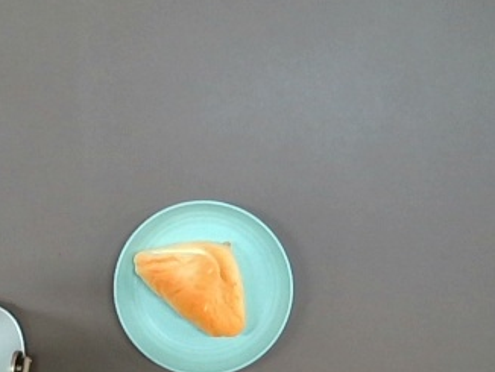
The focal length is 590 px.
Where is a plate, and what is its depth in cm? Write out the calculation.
Position in the image: (160, 331)
Edge pixels: (114, 288), (292, 288)
Size in pixels = 292 - 114 = 178 px
Actual size ≈ 20.0 cm
Depth = focal length × actual size / size in pixels = 590 × 20.0 / 178 = 66.3 cm
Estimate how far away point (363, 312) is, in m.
0.681
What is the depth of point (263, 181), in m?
0.661
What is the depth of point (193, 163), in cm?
65.8
